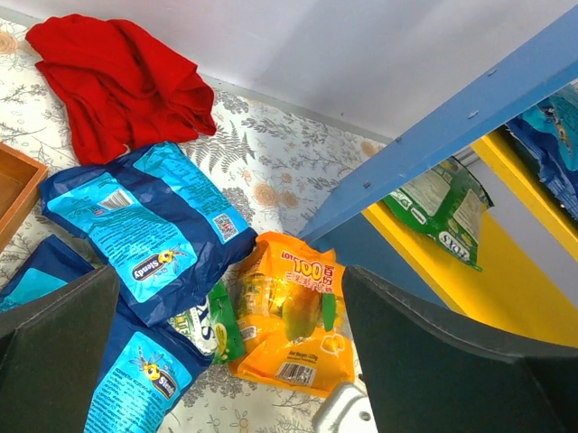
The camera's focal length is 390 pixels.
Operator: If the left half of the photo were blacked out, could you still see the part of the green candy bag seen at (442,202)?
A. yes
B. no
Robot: A. yes
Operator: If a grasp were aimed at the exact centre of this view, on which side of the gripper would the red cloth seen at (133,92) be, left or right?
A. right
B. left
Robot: B. left
